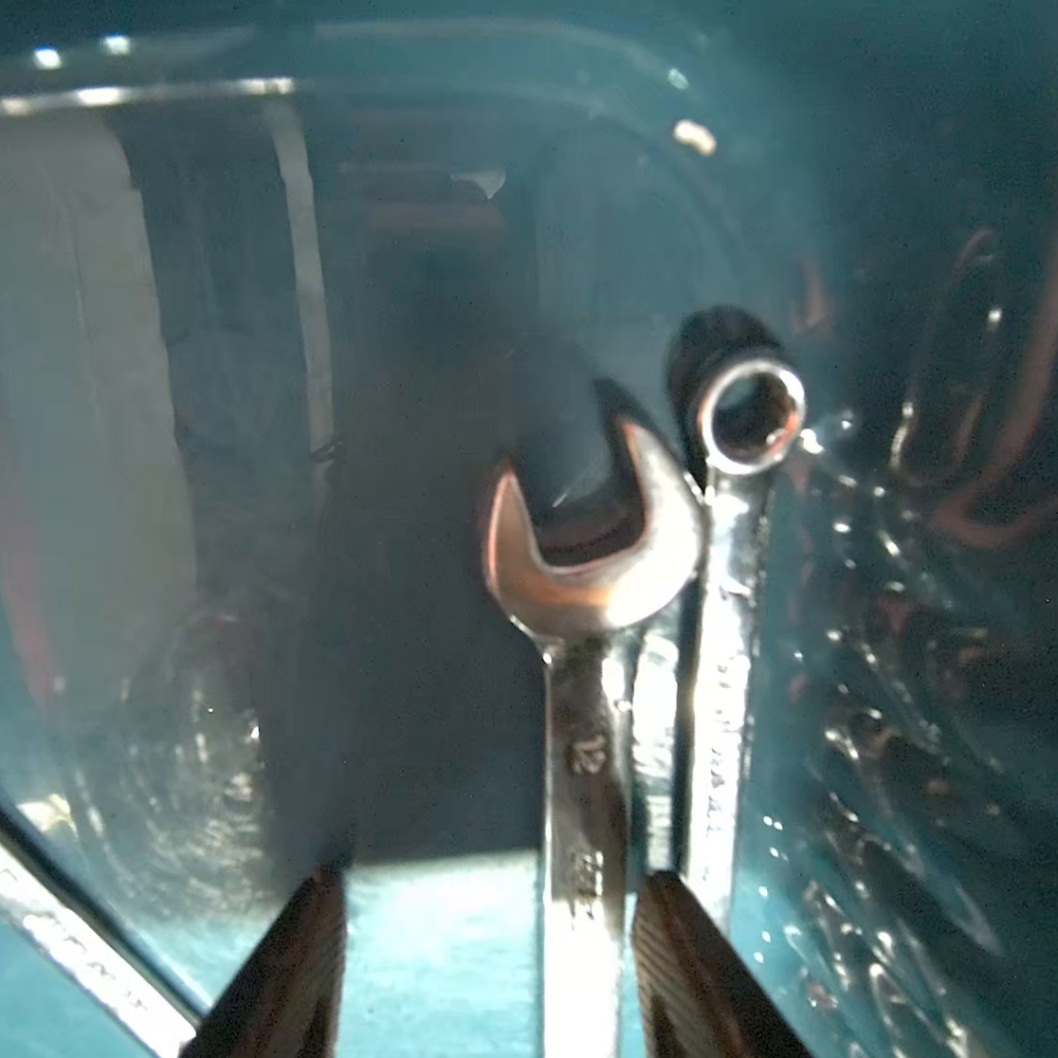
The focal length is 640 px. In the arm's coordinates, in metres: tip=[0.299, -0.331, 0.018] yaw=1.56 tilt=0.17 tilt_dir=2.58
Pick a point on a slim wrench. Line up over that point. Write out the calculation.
Slim wrench: at (747, 434)
Spot straight below the gripper: (489, 886)
Error right in the picture ≈ 0.030 m
Error up in the picture ≈ 0.065 m
Picture right, in the arm's axes = (cos(yaw), sin(yaw)) = (cos(1.56), sin(1.56)) = (0.011, 1.000)
Picture up, in the arm's axes = (-sin(yaw), cos(yaw)) = (-1.000, 0.011)
Move = error right * picture right + error up * picture up = 0.030 * (0.011, 1.000) + 0.065 * (-1.000, 0.011) = (-0.065, 0.031) m
New position = tip + move = (0.299, -0.331) + (-0.065, 0.031) = (0.234, -0.300) m
Distance to move = sqrt((-0.065)^2 + 0.031^2) = 0.072 m
Lined up already (within 0.02 m)? 0.072 >= 0.02, so no
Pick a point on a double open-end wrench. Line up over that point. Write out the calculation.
Double open-end wrench: at (583, 608)
Spot straight below the gripper: (489, 886)
Error right in the picture ≈ 0.012 m
Error up in the picture ≈ 0.045 m
Picture right, in the arm's axes = (cos(yaw), sin(yaw)) = (cos(1.56), sin(1.56)) = (0.011, 1.000)
Picture up, in the arm's axes = (-sin(yaw), cos(yaw)) = (-1.000, 0.011)
Move = error right * picture right + error up * picture up = 0.012 * (0.011, 1.000) + 0.045 * (-1.000, 0.011) = (-0.045, 0.012) m
New position = tip + move = (0.299, -0.331) + (-0.045, 0.012) = (0.254, -0.319) m
Distance to move = sqrt((-0.045)^2 + 0.012^2) = 0.047 m
Lined up already (within 0.02 m)? 0.047 >= 0.02, so no
